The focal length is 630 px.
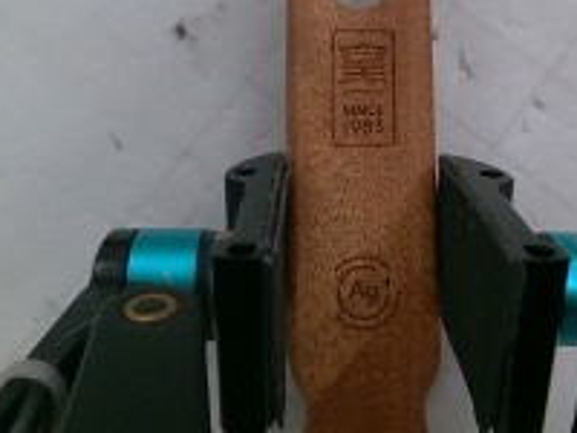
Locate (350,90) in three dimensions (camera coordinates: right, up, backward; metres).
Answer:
(0.009, 0.018, -0.089)

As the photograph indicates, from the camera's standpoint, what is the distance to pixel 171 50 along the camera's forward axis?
0.13 m

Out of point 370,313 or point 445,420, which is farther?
point 445,420

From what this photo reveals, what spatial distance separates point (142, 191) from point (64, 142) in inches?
0.78

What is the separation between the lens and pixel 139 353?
63mm

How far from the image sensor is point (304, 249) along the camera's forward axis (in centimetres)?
8.9

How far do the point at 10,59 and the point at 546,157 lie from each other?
4.47 inches

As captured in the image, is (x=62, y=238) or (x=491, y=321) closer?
(x=491, y=321)

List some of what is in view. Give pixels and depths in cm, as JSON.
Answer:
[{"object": "wooden spatula", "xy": [362, 180], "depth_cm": 8.8}]

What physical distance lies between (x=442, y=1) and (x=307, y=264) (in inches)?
2.84

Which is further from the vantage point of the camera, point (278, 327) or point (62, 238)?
point (62, 238)

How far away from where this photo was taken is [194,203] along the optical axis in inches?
4.96

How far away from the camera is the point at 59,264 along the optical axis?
12.6 cm

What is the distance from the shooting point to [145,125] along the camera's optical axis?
0.423 feet

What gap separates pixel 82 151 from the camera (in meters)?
0.13

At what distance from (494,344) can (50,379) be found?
0.164 feet

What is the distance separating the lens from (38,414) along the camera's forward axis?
6.4cm

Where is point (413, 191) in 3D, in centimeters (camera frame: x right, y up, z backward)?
(1.8, 0.4, -8.8)
